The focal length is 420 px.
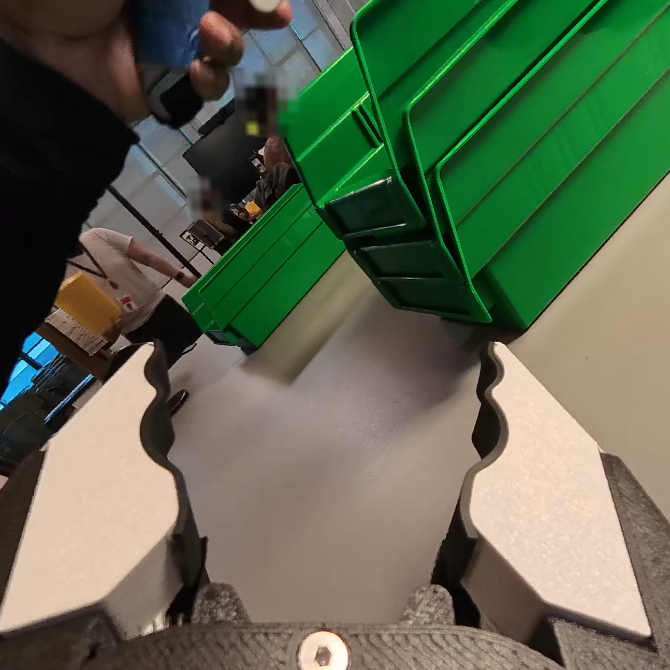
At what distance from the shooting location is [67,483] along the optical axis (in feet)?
0.240

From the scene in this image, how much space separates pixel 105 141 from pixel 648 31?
0.930 ft

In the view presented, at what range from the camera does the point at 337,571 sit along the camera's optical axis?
187 mm

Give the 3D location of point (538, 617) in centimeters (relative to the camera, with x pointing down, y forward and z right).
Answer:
(4.1, 5.8, 2.9)

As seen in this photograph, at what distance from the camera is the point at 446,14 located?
0.575 feet

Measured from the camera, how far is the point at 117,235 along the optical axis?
102.19 inches

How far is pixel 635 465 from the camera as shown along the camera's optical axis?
142mm

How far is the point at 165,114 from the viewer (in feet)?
0.807

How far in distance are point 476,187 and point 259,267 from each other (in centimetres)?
36.5

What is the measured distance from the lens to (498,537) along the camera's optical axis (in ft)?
0.221

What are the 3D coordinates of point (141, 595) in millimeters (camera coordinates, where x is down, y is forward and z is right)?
(40, 60, -30)

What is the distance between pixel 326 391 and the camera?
327 millimetres

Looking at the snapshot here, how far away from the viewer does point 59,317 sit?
7.925 ft

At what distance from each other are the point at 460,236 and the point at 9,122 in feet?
0.754

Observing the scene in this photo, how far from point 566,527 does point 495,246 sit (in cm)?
16.0

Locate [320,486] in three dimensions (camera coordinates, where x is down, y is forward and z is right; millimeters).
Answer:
(92, 243, -9)

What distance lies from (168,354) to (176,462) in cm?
147.6

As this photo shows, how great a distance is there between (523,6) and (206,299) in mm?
389
